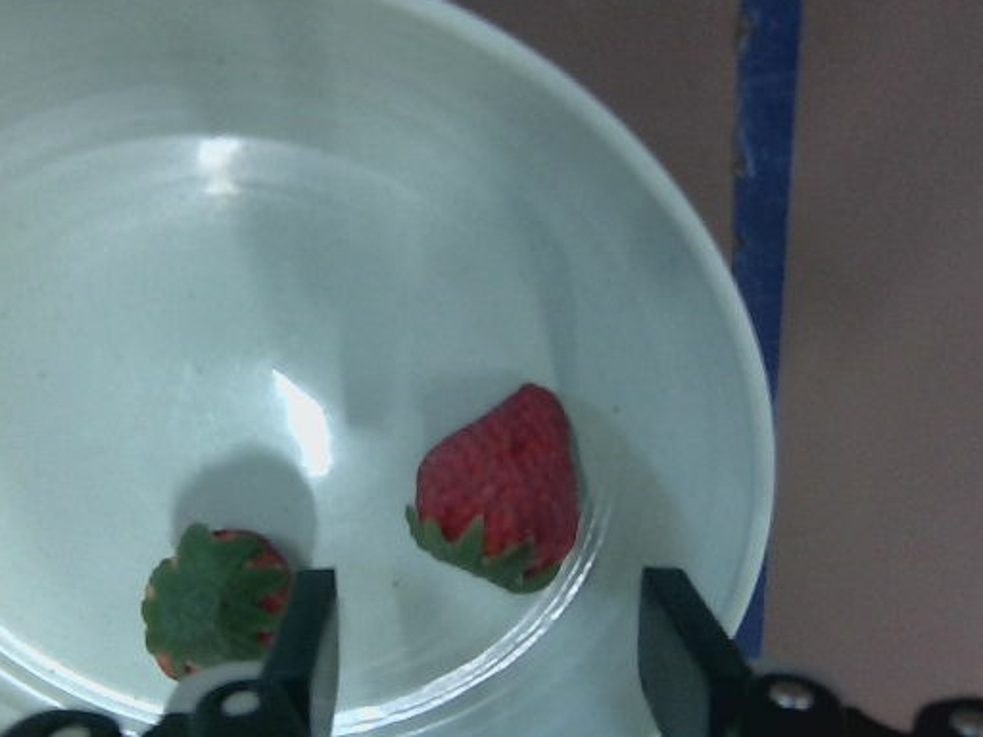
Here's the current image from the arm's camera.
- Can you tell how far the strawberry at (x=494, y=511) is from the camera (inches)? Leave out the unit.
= 5.8
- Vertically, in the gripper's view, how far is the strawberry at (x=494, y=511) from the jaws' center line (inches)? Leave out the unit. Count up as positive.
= 0.9
